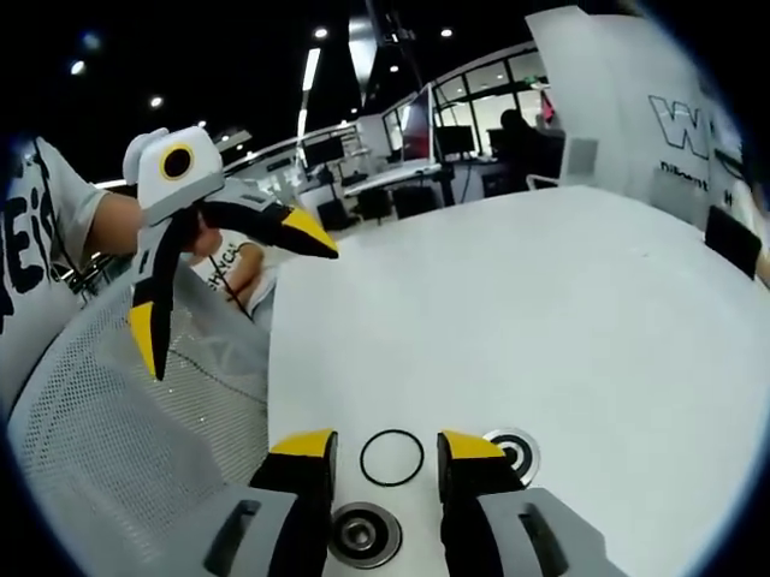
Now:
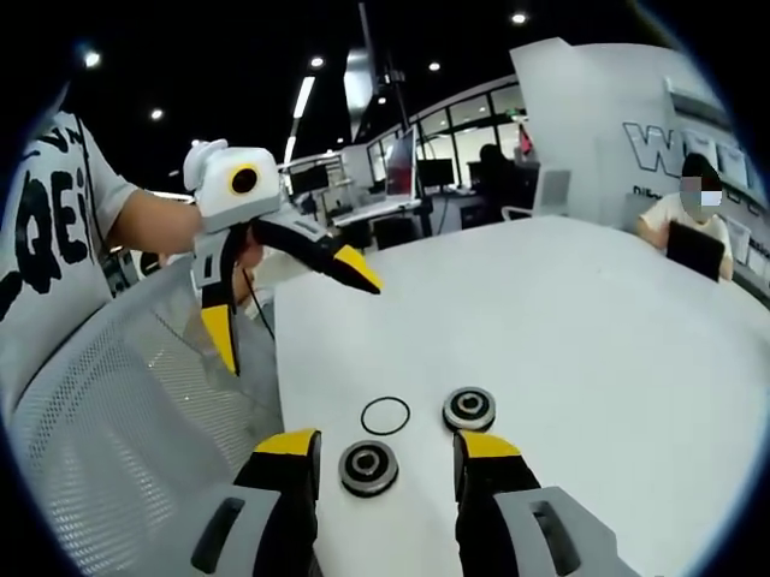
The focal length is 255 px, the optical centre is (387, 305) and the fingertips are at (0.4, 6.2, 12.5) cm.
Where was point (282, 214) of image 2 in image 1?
[227, 191]
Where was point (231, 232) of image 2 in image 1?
[173, 220]
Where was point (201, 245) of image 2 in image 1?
[143, 240]
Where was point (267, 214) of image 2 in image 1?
[211, 194]
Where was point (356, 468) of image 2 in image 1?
[347, 542]
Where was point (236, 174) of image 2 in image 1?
[167, 158]
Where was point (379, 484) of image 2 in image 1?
[377, 561]
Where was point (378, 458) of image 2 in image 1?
[374, 530]
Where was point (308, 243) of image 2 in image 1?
[255, 214]
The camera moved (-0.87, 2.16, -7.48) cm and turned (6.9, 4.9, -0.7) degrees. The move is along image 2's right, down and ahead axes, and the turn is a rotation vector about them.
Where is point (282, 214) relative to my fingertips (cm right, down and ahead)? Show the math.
Match in image 1: (227, 191)
Lens distortion: too large to triangulate
Depth by eye ≈ 21.1 cm
Right of the camera ≈ -9.8 cm
Down from the camera ≈ -8.5 cm
Offset = (right, down, depth) - fingertips = (-9.8, -8.5, 21.1) - (0.4, 6.2, 12.5) = (-10.2, -14.7, 8.6) cm
Between the fingers? no
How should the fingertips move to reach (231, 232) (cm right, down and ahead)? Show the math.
Match in image 1: (173, 220)
Lens distortion: too large to triangulate
Depth by eye ≈ 18.1 cm
Right of the camera ≈ -13.3 cm
Down from the camera ≈ -6.2 cm
Offset = (right, down, depth) - fingertips = (-13.3, -6.2, 18.1) - (0.4, 6.2, 12.5) = (-13.7, -12.4, 5.6) cm
Between the fingers? no
